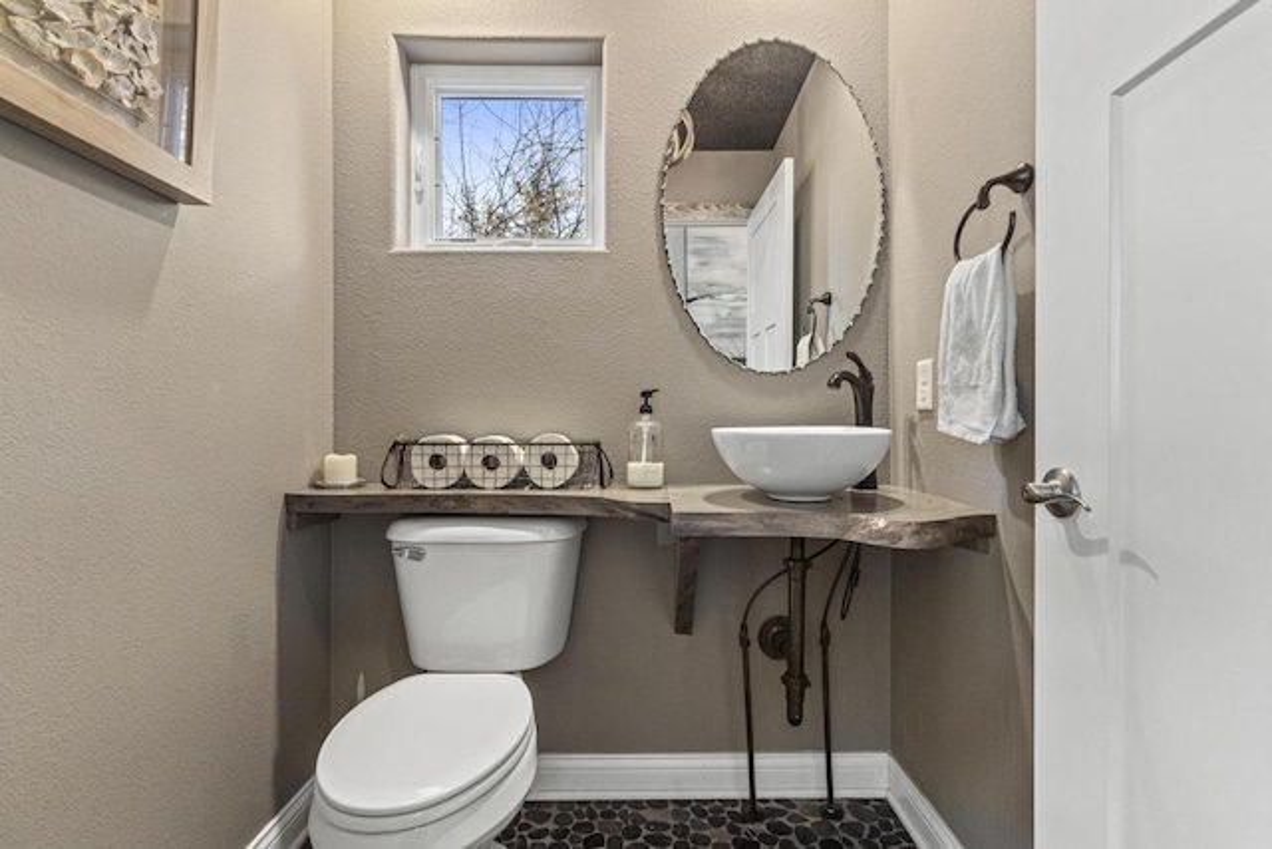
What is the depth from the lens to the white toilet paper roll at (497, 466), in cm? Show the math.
Edge pixels: (464, 461), (523, 461)
Real size parallel to the image plane ≈ 16.0 cm
Size in the image = 523 - 464 = 59 px
Focal length ≈ 650 px
Depth = focal length * real size / size in the image = 650 * 16.0 / 59 = 176.3 cm
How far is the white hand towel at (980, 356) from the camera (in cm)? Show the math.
Edge pixels: (967, 258), (983, 445)
Real size parallel to the image plane ≈ 34.3 cm
Size in the image = sqrt((983 - 967)^2 + (445 - 258)^2) = 188 px
Depth = focal length * real size / size in the image = 650 * 34.3 / 188 = 118.6 cm
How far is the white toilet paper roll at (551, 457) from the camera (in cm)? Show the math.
Edge pixels: (551, 433), (551, 489)
Real size parallel to the image plane ≈ 15.2 cm
Size in the image = 489 - 433 = 56 px
Depth = focal length * real size / size in the image = 650 * 15.2 / 56 = 176.4 cm
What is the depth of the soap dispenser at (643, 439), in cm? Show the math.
Edge pixels: (645, 388), (644, 489)
Real size parallel to the image plane ≈ 27.1 cm
Size in the image = sqrt((645 - 644)^2 + (489 - 388)^2) = 101 px
Depth = focal length * real size / size in the image = 650 * 27.1 / 101 = 174.4 cm
